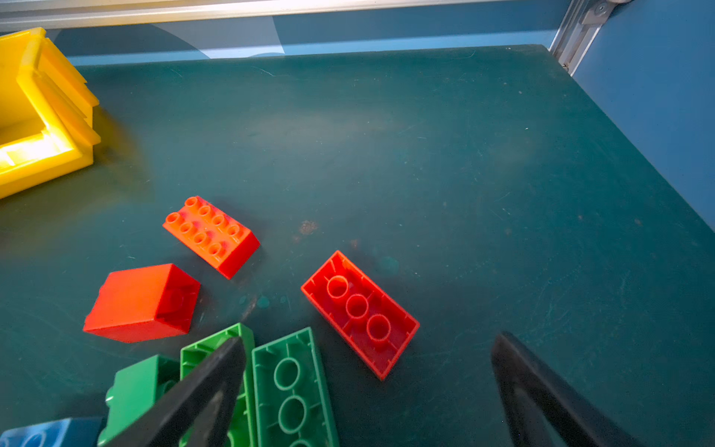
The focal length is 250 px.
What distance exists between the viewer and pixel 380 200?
212mm

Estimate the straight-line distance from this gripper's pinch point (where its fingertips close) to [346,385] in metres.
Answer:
0.062

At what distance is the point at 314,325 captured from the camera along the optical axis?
0.159 m

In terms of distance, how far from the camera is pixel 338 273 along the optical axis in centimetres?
16.1

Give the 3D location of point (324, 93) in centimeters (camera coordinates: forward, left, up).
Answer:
(31.0, 4.1, 13.3)

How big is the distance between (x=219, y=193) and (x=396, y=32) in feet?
0.989

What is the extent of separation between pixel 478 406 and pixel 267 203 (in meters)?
0.194

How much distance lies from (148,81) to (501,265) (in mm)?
476

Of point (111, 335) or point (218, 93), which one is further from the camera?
point (218, 93)

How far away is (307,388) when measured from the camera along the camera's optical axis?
0.124m

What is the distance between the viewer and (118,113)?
0.308 metres

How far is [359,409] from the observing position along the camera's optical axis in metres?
0.133

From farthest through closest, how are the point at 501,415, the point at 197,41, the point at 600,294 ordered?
the point at 197,41
the point at 600,294
the point at 501,415

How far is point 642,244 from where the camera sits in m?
0.177

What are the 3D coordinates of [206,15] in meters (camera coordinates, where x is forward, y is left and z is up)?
(0.311, 0.189, 0.224)

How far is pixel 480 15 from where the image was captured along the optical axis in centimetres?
32.5

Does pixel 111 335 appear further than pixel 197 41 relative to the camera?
No

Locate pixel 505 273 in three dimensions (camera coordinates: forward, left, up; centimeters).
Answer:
(17.1, -10.0, -4.1)

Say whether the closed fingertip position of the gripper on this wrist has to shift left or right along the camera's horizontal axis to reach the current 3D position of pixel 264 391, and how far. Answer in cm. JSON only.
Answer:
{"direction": "left", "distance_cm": 4.5}

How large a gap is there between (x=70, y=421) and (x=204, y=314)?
66 millimetres

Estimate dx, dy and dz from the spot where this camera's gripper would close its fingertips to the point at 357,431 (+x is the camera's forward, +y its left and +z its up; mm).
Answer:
(34, -1, -56)

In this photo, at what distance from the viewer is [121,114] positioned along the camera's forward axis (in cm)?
30.7

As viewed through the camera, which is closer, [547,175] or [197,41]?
[547,175]

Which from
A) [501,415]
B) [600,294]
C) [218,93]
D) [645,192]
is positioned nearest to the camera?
[501,415]

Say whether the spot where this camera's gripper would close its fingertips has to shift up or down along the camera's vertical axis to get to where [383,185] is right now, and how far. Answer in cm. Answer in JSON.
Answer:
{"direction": "up", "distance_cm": 7.0}

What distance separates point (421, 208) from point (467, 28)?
27.9 centimetres

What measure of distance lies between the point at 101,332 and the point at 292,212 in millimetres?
129
